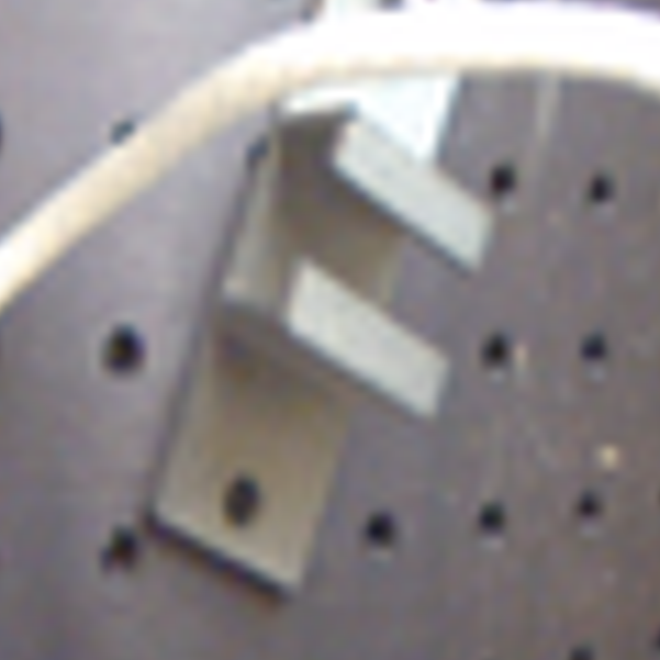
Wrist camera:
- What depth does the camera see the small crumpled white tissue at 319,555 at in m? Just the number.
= not in frame
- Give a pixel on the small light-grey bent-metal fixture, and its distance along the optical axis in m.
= 330,318, 0.177 m
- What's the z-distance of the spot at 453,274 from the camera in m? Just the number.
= 0.221
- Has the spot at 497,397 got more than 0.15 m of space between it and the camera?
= yes
